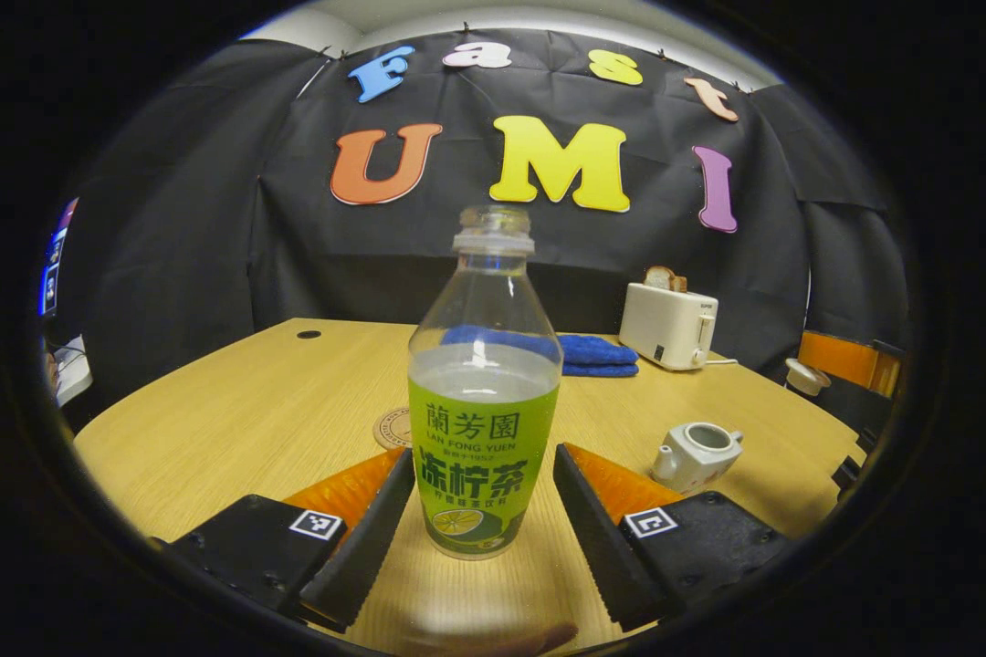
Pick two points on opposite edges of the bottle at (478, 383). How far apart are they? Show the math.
Actual size ≈ 5.6 cm
Endpoints: (409, 383), (560, 383)
Apparent size = 560 - 409 = 151 px
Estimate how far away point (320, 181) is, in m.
0.572
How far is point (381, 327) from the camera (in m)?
0.623
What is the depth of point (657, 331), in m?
0.460
